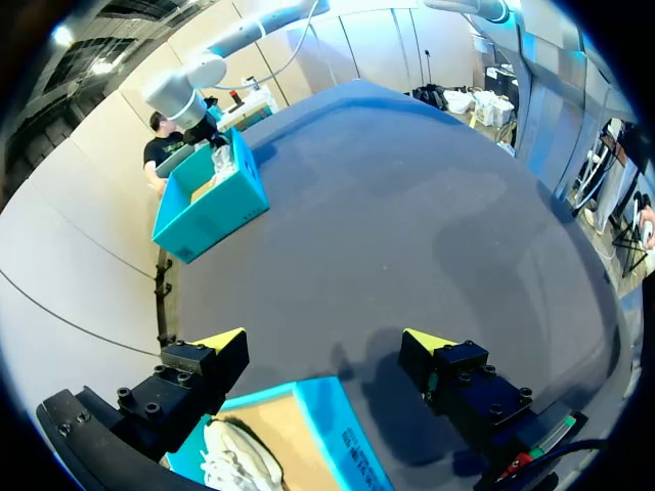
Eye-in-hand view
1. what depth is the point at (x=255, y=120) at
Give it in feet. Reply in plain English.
Its depth is about 5.6 ft.
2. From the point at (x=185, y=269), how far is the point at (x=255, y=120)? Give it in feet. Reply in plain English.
About 5.7 ft.
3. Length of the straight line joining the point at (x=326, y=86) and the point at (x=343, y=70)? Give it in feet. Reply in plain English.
It's about 0.8 ft.
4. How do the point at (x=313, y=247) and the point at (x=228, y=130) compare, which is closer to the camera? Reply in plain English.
The point at (x=313, y=247) is closest.
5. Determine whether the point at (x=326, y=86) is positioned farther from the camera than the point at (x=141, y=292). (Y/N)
Y
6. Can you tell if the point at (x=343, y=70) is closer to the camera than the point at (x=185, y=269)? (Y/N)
N
